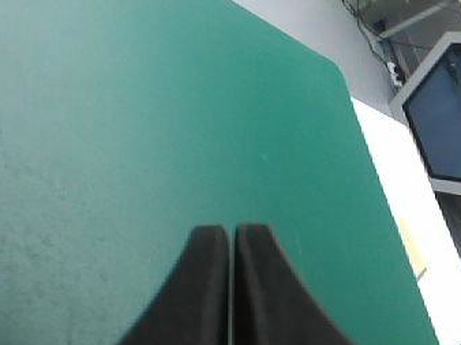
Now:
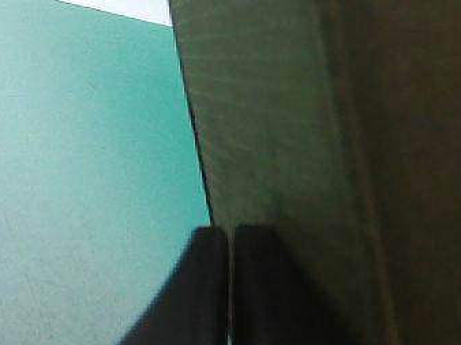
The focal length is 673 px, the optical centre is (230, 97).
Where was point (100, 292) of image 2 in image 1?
hidden
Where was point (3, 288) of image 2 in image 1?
hidden
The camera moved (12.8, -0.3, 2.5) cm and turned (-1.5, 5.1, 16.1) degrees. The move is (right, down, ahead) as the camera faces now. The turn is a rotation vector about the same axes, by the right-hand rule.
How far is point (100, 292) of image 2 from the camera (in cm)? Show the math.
Match in image 1: hidden, so can't triangulate
Depth ≈ 55.5 cm
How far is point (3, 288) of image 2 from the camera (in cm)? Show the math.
Match in image 1: hidden, so can't triangulate
Depth ≈ 49.0 cm
